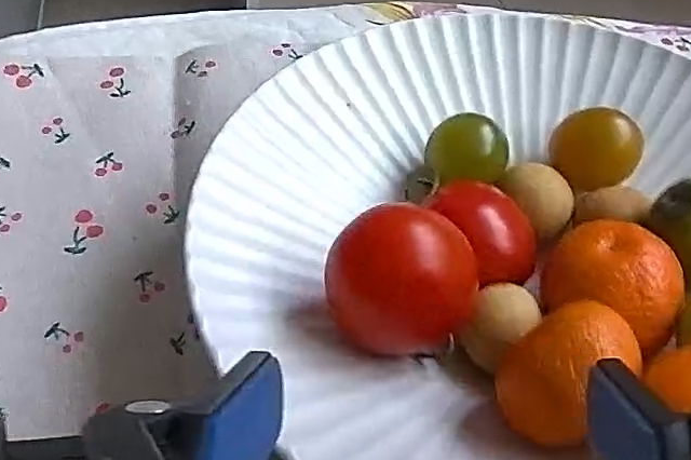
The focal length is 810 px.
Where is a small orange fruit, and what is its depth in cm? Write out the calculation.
Pixel: (540, 382)
Edges: (517, 432), (611, 310)
Size in pixels = sqrt((611 - 517)**2 + (432 - 310)**2) = 154 px
True size ~ 3.8 cm
Depth = focal length * true size / size in pixels = 810 * 3.8 / 154 = 20.0 cm
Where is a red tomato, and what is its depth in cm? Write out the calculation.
Pixel: (402, 270)
Edges: (325, 279), (477, 279)
Size in pixels = 477 - 325 = 152 px
True size ~ 3.8 cm
Depth = focal length * true size / size in pixels = 810 * 3.8 / 152 = 20.2 cm
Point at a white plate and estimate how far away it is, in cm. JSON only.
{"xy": [407, 446], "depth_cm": 18.7}
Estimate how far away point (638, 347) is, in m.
0.197
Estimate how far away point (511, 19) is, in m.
0.305
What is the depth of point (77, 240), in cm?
25.9
